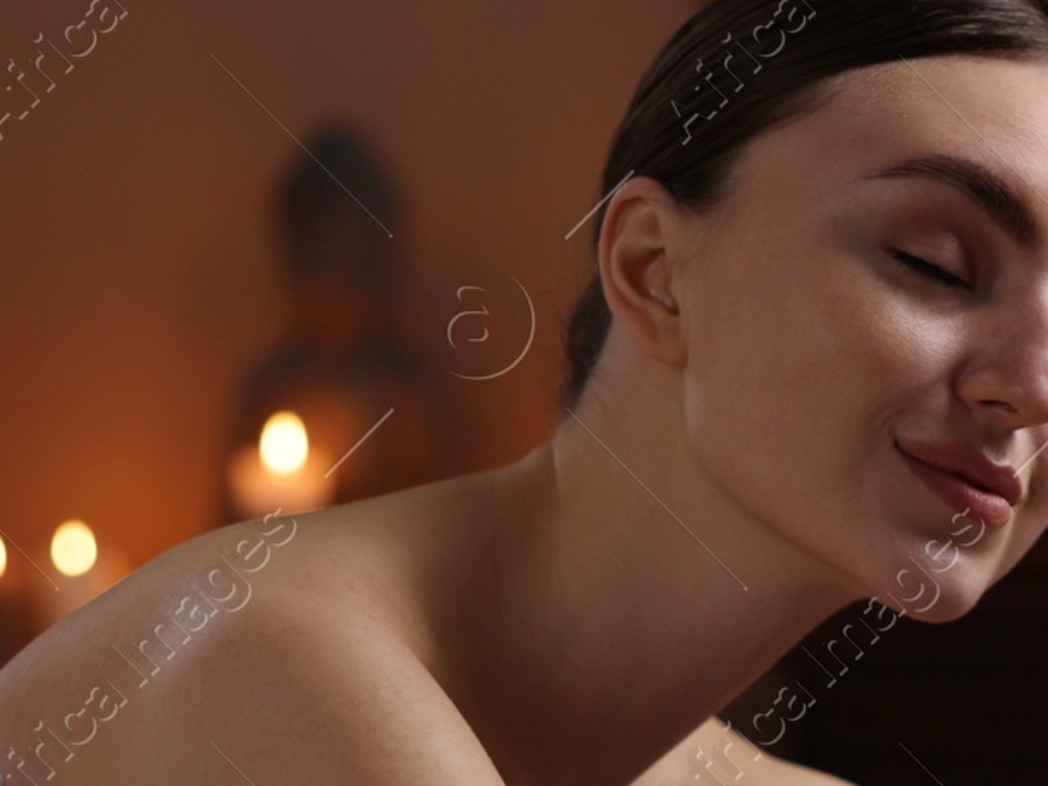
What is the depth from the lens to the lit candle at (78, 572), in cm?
320.1
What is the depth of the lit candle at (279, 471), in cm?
302.9
